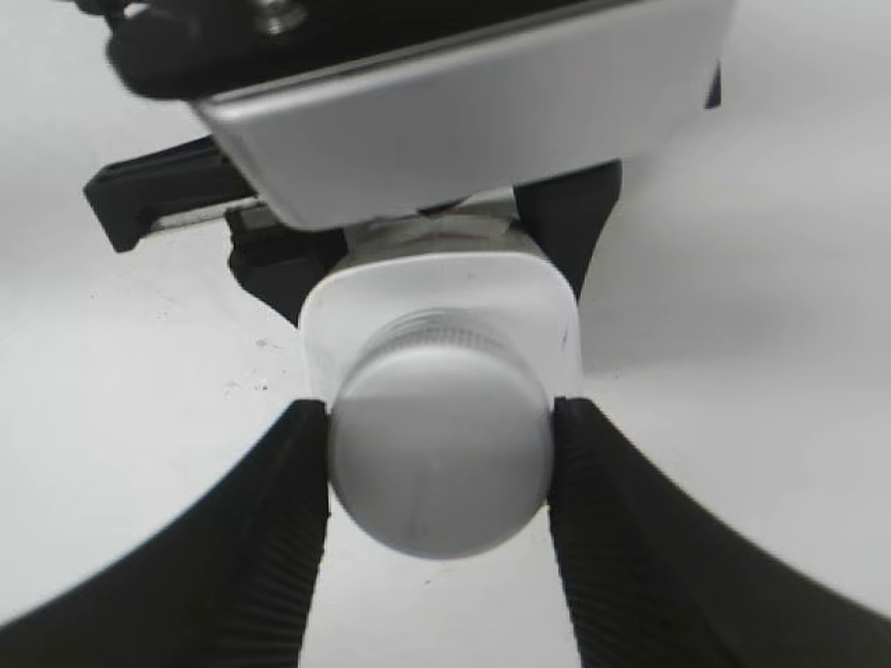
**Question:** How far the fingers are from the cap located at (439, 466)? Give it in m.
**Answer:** 0.013 m

